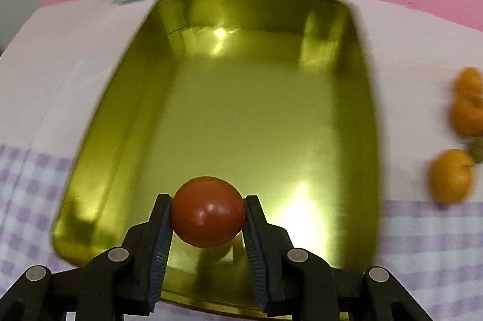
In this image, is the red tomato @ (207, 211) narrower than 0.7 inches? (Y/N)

N

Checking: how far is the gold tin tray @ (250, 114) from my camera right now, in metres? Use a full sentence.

Measured from the camera, the gold tin tray @ (250, 114) is 0.212 metres away.

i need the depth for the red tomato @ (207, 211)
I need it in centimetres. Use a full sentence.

Measured from the camera, the red tomato @ (207, 211) is 10.1 centimetres away.

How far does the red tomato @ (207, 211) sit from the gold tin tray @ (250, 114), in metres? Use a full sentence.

Going straight from the gold tin tray @ (250, 114) to the red tomato @ (207, 211) covers 0.124 metres.

